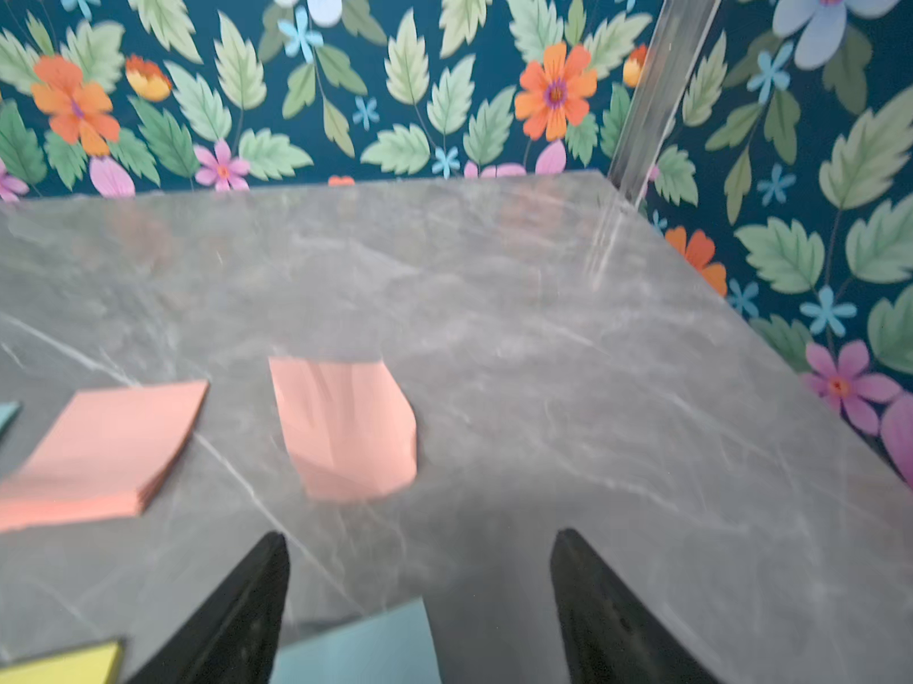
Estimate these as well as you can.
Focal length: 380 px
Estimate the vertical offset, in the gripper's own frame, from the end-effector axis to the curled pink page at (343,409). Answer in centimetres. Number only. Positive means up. -4.1
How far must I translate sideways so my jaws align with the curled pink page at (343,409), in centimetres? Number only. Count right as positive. -3.7
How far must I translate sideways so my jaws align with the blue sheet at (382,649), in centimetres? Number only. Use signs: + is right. -1.1
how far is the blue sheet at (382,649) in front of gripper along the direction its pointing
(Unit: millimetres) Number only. 18
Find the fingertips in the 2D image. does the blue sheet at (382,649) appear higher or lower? lower
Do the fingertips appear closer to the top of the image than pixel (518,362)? no
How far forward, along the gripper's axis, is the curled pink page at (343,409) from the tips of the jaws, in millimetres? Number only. 109
